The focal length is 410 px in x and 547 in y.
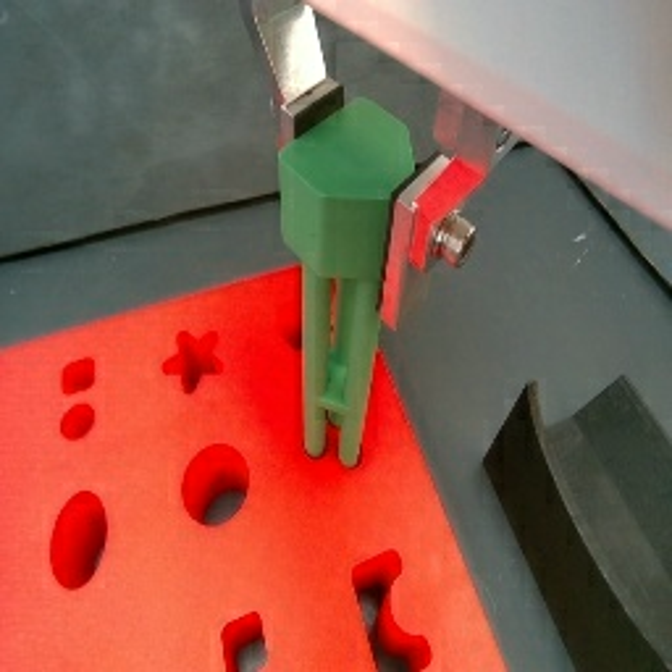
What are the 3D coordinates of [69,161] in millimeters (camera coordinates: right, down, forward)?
(-224, -115, 352)

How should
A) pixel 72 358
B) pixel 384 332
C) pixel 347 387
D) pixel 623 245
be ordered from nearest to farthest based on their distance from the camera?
pixel 347 387
pixel 72 358
pixel 384 332
pixel 623 245

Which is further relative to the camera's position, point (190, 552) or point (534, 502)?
point (534, 502)

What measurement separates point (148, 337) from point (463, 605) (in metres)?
0.214

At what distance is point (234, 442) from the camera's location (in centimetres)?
23.0

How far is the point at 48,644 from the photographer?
0.588 feet

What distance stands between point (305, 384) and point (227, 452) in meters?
0.077

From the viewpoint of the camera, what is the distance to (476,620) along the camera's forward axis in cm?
19.2

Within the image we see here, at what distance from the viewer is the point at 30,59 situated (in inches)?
13.19

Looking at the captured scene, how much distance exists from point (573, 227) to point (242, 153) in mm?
332

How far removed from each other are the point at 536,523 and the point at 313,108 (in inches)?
8.58

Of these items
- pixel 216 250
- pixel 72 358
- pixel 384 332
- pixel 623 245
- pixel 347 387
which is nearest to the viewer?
pixel 347 387

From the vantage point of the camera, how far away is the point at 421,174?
0.358 feet

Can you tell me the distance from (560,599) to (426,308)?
0.601 ft

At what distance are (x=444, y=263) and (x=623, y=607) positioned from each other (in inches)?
9.41

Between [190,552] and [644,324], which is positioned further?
[644,324]

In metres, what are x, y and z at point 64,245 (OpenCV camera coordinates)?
(-0.236, -0.063, 0.365)

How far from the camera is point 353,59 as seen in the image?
1.324 ft

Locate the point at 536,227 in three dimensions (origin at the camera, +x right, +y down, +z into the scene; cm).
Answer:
(20.8, -8.4, 40.8)

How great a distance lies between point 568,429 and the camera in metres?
0.292

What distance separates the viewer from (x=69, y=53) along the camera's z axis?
13.45 inches

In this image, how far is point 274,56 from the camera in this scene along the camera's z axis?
119 millimetres
